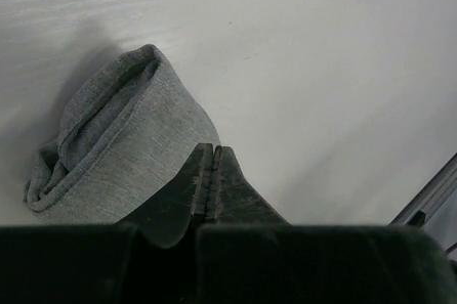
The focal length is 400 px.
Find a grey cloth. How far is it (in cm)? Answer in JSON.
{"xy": [132, 125], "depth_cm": 16.9}
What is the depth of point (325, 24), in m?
0.286
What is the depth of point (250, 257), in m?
0.032
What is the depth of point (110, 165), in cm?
16.9
